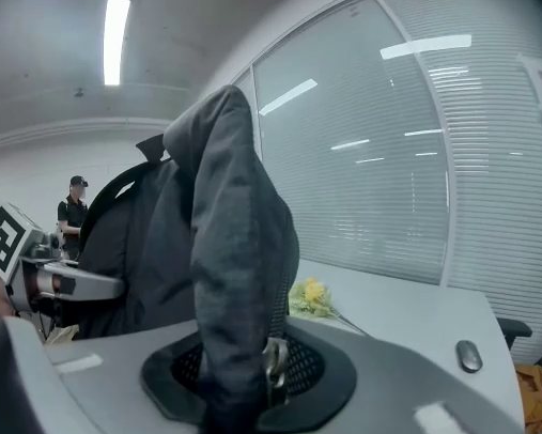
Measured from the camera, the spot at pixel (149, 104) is 2.069 m away.
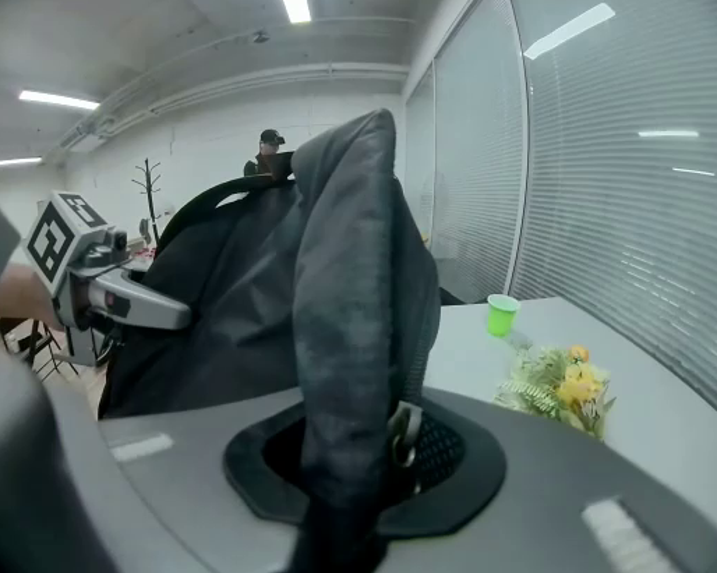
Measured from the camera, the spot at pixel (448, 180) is 1.426 m away.
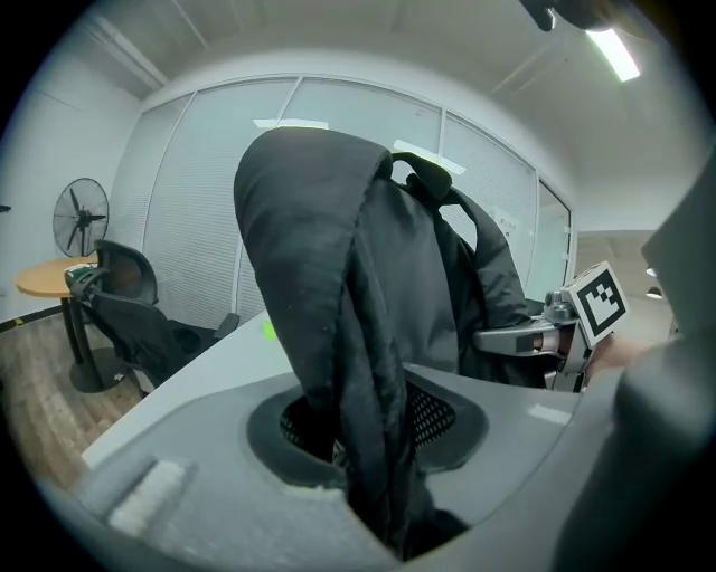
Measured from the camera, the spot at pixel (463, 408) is 0.054 m away.
